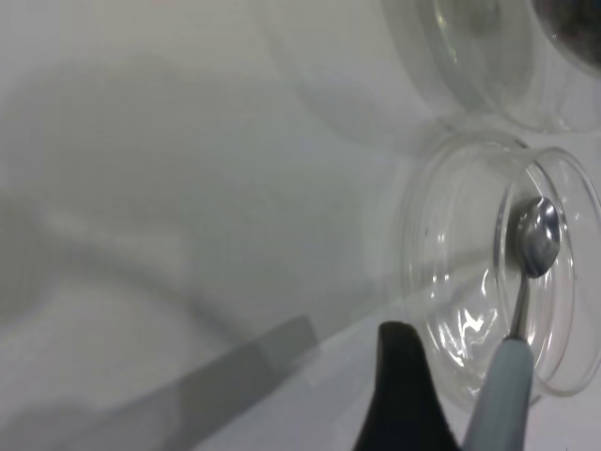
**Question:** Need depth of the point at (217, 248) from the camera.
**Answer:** About 12.6 centimeters

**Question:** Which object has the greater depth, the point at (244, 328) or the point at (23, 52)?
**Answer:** The point at (244, 328)

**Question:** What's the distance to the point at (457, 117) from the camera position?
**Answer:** About 18.9 centimeters

